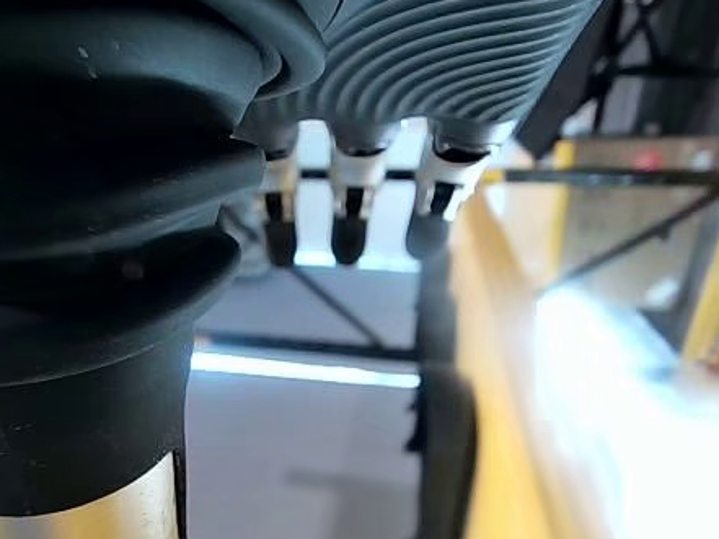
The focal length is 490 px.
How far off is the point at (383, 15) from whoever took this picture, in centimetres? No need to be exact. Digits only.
8
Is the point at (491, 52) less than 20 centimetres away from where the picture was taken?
yes
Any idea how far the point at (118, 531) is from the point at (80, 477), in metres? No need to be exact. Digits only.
0.01
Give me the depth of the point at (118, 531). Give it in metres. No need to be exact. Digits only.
0.06
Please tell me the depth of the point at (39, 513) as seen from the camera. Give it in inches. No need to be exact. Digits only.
2
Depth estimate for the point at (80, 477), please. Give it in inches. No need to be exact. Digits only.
2
